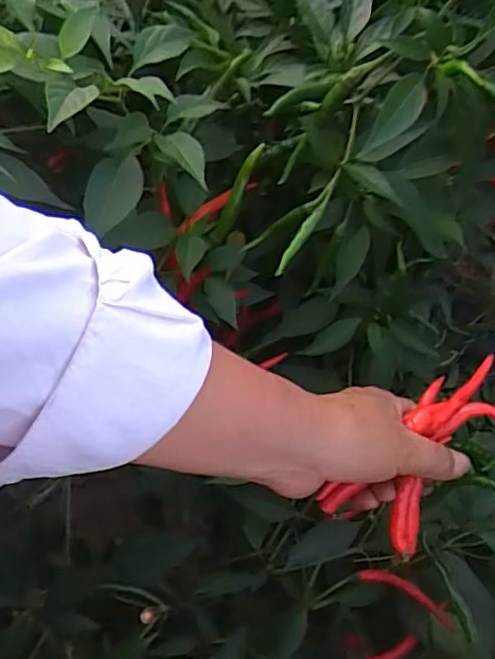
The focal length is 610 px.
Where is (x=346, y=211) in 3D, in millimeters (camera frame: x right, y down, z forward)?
(63, -76, 398)

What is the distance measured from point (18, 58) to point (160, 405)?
18.5 cm

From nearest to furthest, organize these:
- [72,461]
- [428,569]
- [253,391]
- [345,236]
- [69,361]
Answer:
1. [69,361]
2. [72,461]
3. [253,391]
4. [345,236]
5. [428,569]

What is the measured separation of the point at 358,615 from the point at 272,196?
1.203 ft

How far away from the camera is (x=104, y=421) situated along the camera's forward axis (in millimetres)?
244

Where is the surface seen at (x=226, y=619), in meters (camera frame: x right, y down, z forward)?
(-0.018, 0.244, 0.502)

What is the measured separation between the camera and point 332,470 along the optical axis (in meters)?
0.314

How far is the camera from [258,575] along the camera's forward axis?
0.504 metres

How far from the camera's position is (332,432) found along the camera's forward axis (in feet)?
1.006

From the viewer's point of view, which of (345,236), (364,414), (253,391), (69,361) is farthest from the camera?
(345,236)

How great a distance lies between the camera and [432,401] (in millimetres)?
374

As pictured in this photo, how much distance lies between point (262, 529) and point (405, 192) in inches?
10.65

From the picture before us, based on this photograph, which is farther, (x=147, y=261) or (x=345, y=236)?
(x=345, y=236)

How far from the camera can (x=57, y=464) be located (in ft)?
0.836

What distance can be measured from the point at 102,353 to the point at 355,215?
22.6 cm

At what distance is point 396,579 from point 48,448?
1.157ft

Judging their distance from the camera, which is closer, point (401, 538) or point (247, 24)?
point (401, 538)

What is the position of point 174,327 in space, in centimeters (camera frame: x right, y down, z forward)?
(-3.1, -0.1, 25.5)

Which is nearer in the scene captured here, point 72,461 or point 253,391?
point 72,461

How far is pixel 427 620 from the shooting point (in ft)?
1.578

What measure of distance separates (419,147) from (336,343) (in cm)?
15.4

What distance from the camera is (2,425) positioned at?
0.238 metres

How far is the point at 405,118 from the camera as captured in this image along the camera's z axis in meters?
0.307
